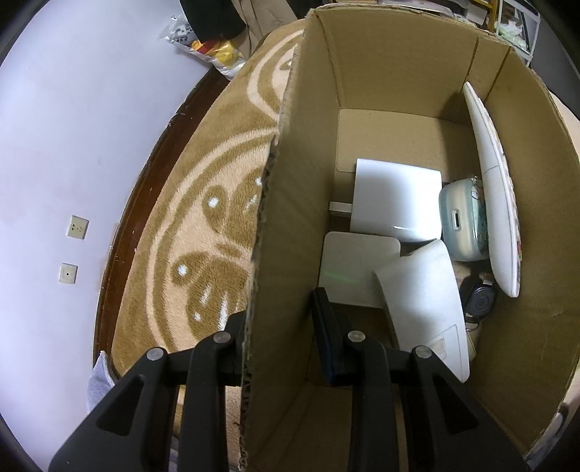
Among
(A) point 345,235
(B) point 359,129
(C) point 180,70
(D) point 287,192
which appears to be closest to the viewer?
(D) point 287,192

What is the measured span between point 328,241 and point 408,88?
0.14 m

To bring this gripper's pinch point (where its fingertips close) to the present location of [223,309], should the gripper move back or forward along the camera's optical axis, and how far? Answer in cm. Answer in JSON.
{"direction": "forward", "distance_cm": 6.0}

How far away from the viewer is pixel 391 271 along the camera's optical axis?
114 millimetres

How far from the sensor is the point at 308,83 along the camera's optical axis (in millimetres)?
84

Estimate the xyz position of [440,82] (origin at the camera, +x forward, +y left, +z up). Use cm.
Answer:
(10.9, -11.7, 11.8)

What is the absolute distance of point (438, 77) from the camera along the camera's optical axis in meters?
0.10

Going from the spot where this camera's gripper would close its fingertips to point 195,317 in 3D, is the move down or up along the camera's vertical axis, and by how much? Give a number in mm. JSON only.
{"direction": "down", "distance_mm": 45}

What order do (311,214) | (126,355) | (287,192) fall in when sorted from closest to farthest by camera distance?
(287,192), (311,214), (126,355)

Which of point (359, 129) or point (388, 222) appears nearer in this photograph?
point (388, 222)

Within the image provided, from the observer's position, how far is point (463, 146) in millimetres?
138

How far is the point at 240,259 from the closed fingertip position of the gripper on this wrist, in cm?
7.8

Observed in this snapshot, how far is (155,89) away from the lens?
0.68 meters

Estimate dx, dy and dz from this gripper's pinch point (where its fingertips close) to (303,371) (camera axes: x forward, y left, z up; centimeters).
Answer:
(0.2, -1.2, -5.7)

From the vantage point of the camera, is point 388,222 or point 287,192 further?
point 388,222

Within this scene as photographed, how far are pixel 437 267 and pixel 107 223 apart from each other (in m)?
1.08

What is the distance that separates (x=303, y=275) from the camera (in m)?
0.11

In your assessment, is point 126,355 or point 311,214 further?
point 126,355

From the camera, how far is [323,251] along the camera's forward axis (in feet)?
0.46

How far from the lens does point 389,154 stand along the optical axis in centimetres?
15.8

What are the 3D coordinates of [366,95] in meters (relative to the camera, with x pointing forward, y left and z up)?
(0.152, -0.067, 0.119)

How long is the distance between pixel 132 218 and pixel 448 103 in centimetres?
110.2

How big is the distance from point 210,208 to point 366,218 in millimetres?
154

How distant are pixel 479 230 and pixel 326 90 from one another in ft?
0.41

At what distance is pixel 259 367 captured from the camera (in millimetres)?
67

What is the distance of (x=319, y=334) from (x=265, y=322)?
0.103 ft

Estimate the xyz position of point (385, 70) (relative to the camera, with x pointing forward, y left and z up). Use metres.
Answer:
(0.119, -0.072, 0.123)
